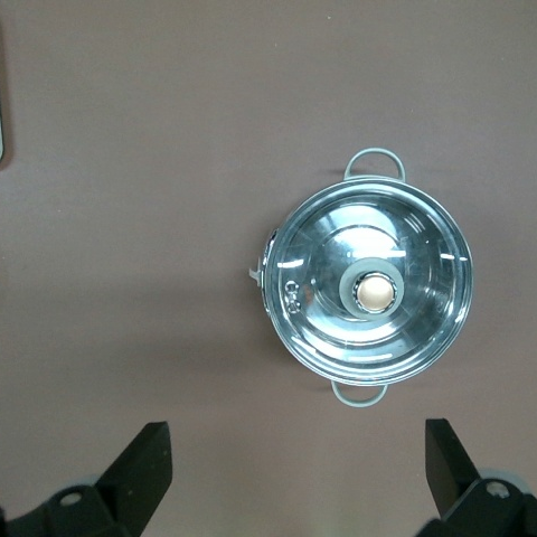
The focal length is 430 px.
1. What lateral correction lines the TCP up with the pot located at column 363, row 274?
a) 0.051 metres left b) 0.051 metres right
b) 0.051 metres right
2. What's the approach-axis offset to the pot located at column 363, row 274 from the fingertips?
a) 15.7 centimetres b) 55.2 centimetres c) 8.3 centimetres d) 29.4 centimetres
d) 29.4 centimetres
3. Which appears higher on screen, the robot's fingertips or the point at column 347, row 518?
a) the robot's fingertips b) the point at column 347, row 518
a) the robot's fingertips
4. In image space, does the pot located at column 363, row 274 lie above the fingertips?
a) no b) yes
b) yes
